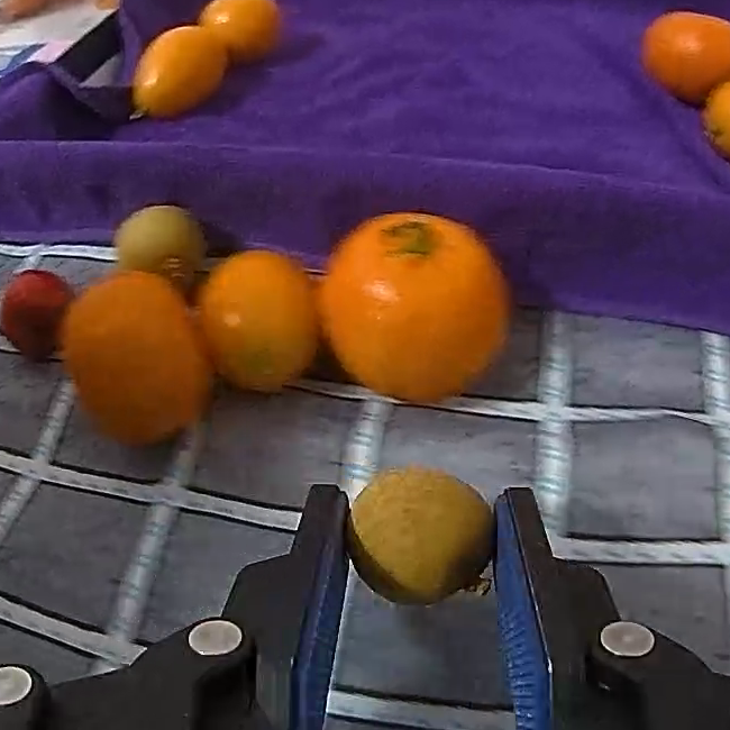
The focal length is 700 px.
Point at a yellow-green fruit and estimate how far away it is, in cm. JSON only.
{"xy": [422, 528], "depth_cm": 10.9}
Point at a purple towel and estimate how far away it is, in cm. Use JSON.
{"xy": [466, 76], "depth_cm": 25.9}
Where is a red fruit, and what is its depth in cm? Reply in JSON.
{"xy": [36, 300], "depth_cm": 17.2}
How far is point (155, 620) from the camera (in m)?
0.127
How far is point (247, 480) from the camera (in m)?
0.152
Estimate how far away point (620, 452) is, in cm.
15.1
